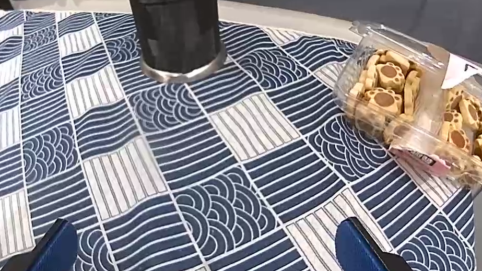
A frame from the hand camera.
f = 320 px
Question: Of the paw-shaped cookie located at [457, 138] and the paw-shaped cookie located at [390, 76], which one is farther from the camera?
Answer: the paw-shaped cookie located at [390, 76]

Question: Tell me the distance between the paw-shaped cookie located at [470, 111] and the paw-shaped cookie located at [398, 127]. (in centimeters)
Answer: 12.4 cm

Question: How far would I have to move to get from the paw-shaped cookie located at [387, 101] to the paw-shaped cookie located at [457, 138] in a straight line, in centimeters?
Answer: 9.4 cm

